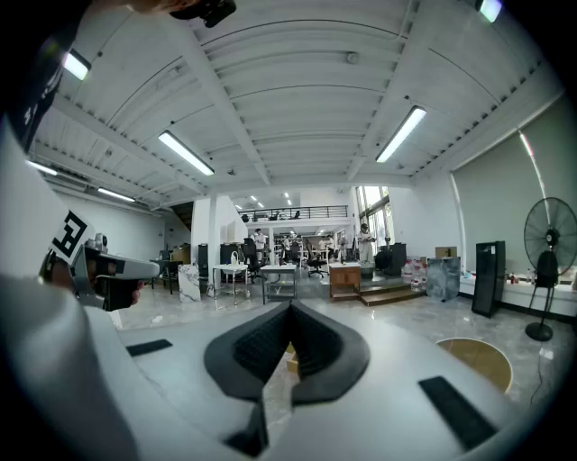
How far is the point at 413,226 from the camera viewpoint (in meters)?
3.02

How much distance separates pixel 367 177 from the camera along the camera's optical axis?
2.93 meters

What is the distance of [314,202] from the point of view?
5.79 m

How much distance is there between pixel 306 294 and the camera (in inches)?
116.19

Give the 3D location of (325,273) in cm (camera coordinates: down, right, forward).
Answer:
(114.4, 103.9, 405.3)

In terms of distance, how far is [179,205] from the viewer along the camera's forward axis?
4.06 meters

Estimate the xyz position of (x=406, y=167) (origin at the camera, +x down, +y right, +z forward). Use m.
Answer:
(-1.625, 2.707, 2.464)

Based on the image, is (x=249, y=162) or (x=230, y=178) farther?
(x=230, y=178)

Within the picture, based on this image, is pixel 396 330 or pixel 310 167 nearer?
pixel 396 330

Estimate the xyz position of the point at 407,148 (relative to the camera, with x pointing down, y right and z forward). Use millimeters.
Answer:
(-1654, 2197, 1845)

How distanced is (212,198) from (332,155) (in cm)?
307.9

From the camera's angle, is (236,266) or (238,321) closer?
(238,321)

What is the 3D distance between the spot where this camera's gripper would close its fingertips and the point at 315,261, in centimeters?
396.9

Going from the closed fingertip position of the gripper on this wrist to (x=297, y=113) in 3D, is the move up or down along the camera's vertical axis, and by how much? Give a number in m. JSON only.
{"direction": "up", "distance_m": 1.655}

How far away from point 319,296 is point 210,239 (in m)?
2.99

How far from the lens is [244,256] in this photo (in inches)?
131.65

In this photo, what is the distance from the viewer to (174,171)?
2.31 m

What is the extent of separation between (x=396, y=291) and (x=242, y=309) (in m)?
3.22

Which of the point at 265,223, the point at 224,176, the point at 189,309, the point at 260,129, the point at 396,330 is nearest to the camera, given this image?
the point at 396,330

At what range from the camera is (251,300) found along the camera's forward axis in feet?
9.38

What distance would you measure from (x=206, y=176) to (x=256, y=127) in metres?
1.93

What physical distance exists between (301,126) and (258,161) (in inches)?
38.41

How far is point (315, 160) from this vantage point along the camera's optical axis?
251.1cm

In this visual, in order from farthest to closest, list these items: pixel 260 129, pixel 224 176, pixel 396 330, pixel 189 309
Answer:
1. pixel 224 176
2. pixel 189 309
3. pixel 260 129
4. pixel 396 330

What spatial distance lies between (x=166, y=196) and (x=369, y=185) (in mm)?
5982

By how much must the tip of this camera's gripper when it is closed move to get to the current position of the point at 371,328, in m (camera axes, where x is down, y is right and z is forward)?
(1.208, 1.110, 1.398)

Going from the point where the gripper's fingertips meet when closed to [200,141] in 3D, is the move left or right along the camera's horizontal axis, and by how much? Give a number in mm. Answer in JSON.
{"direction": "left", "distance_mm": 1471}
